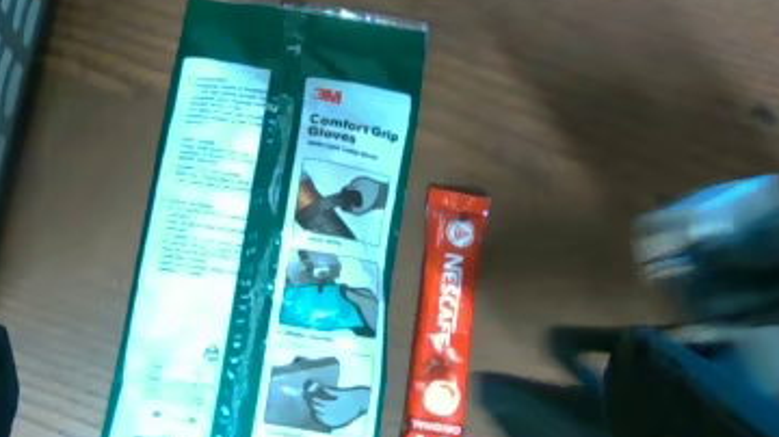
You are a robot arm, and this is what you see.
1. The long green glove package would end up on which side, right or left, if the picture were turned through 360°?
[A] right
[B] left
B
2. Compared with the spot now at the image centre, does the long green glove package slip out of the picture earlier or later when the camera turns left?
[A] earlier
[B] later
B
